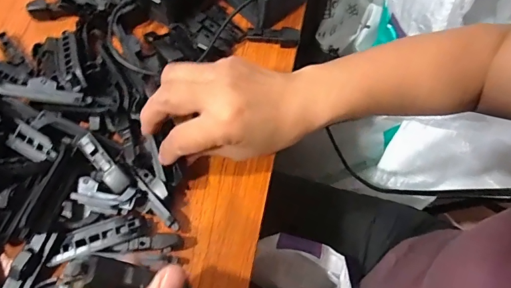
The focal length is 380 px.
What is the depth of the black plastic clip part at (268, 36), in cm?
36.3
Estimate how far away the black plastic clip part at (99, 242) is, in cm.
26.6
